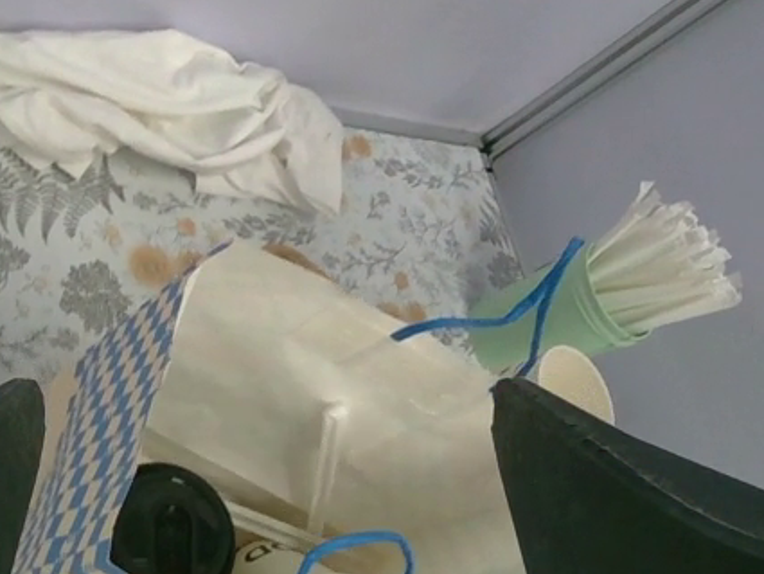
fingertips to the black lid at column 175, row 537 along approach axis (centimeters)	8.8
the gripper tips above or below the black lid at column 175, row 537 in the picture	above
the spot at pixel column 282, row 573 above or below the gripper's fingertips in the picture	below
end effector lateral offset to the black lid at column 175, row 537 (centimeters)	left 5.8
